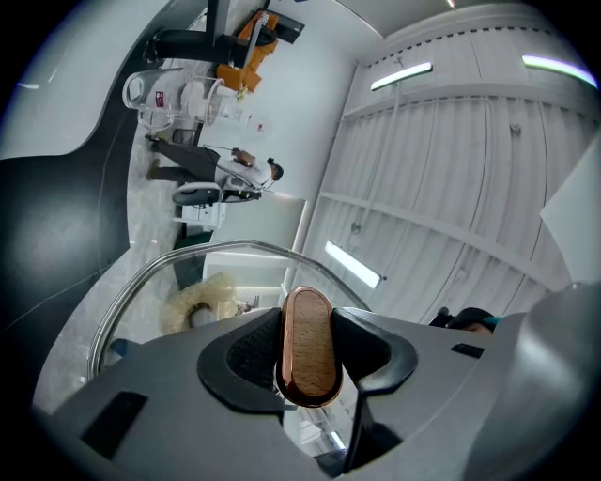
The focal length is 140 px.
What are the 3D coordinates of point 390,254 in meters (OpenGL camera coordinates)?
(1.171, -0.208, -1.795)

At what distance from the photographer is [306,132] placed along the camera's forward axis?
259.5 centimetres

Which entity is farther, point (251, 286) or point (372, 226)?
point (251, 286)

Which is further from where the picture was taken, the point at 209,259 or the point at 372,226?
the point at 209,259

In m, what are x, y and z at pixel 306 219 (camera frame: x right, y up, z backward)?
(0.038, 0.482, -3.455)

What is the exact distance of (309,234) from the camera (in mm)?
3379

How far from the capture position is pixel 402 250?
1646 millimetres

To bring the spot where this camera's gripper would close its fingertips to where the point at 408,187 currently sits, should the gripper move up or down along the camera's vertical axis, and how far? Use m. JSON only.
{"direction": "up", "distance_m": 0.748}

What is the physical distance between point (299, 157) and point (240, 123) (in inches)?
52.05

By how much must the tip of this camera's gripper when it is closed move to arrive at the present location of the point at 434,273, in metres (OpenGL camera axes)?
(1.446, -0.339, -1.152)

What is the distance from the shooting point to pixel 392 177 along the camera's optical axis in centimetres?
184.0

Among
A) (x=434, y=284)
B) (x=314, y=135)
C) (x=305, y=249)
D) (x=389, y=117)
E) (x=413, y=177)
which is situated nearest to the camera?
(x=434, y=284)

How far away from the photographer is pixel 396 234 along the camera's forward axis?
5.702 ft

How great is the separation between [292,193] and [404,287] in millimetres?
2691

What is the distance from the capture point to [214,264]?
114.34 inches

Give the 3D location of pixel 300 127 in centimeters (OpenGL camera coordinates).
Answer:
(-10.4, 229.7, -249.2)

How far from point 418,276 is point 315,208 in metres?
2.405

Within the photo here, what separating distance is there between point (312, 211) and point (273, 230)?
1034mm

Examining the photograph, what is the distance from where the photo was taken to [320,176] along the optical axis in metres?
3.152

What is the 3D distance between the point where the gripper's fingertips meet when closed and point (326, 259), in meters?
2.963

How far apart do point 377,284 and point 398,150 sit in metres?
1.961

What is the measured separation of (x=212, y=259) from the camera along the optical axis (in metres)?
2.854

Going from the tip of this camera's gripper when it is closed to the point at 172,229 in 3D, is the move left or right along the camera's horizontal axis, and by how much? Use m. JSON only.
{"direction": "left", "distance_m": 2.130}

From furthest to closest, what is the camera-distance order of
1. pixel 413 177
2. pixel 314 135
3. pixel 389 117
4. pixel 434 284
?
pixel 314 135
pixel 389 117
pixel 413 177
pixel 434 284

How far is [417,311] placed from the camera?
1343mm

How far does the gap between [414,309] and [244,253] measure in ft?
10.869

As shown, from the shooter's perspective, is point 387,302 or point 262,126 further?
point 262,126
